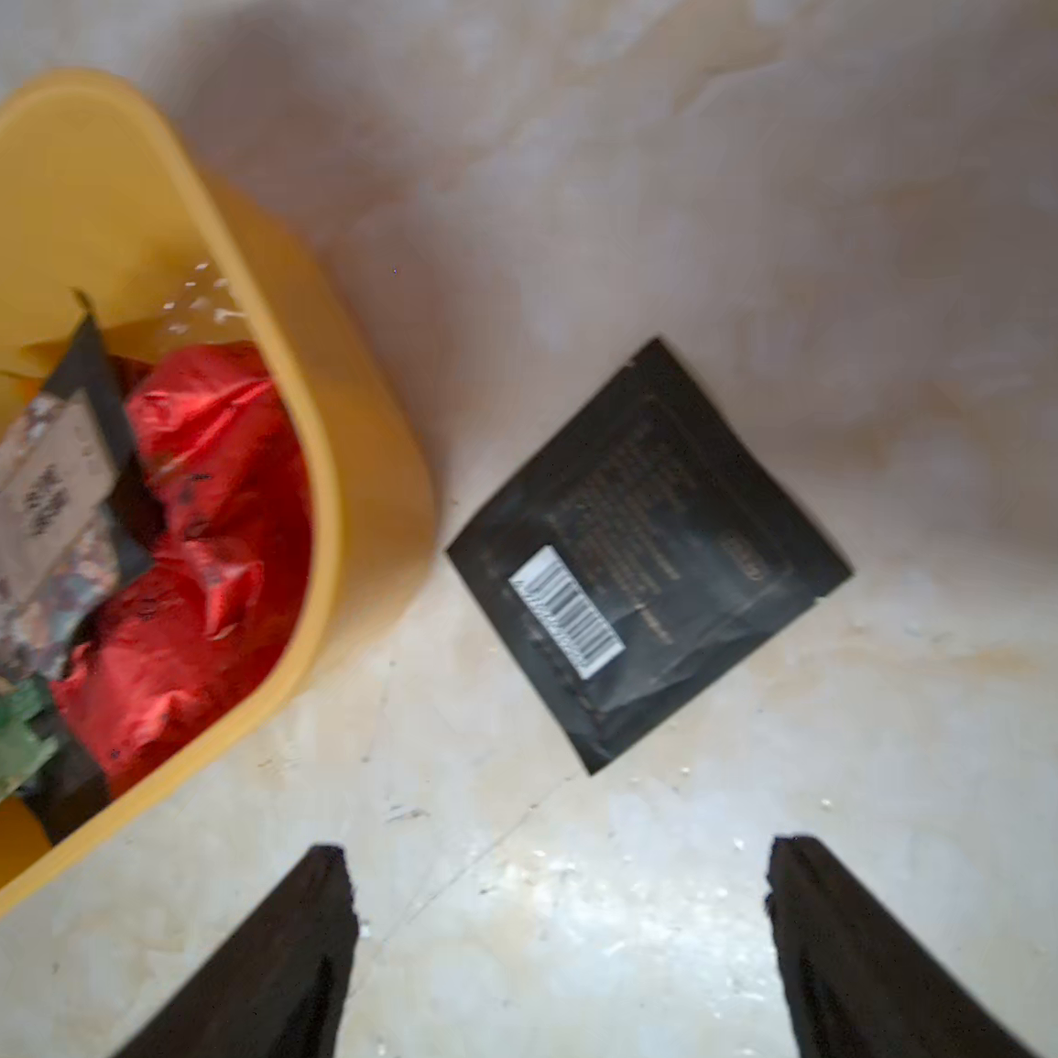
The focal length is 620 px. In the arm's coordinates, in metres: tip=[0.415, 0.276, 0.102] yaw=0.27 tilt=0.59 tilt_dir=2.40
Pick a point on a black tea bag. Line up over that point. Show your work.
Black tea bag: at (651, 550)
Spot straight below the gripper: (658, 739)
Offset right in the image ~ -0.001 m
Offset up in the image ~ 0.051 m
Image right, in the arm's axes = (cos(yaw), sin(yaw)) = (cos(0.27), sin(0.27)) = (0.964, 0.267)
Image up, in the arm's axes = (-sin(yaw), cos(yaw)) = (-0.267, 0.964)
Move = offset right * image right + offset up * image up = -0.001 * (0.964, 0.267) + 0.051 * (-0.267, 0.964) = (-0.015, 0.049) m
Goal = tip + move = (0.415, 0.276) + (-0.015, 0.049) = (0.400, 0.325) m
Length of the move = sqrt((-0.015)**2 + 0.049**2) = 0.051 m
Already lined up (within 0.02 m)? 0.051 >= 0.02, so no
